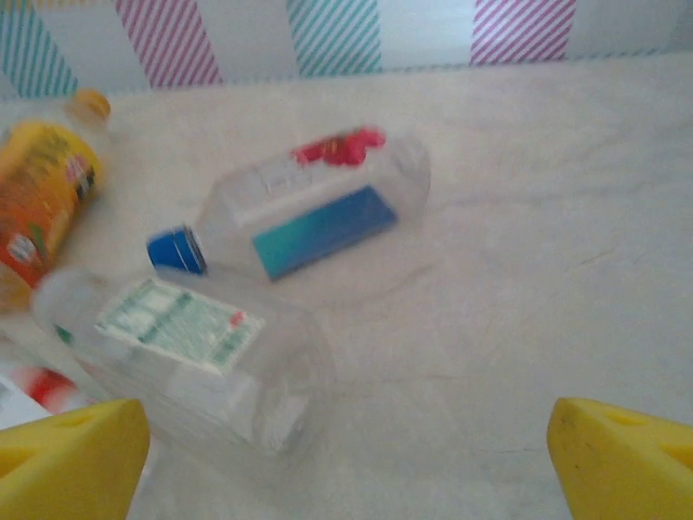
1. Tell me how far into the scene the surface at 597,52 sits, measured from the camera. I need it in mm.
400 millimeters
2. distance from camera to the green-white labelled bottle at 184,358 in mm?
150 millimeters
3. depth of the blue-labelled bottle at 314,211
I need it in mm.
234 millimeters
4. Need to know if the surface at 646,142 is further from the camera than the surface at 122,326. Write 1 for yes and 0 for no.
1
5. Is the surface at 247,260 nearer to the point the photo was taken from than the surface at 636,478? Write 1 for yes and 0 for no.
0
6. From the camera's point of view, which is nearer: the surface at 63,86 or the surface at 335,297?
the surface at 335,297
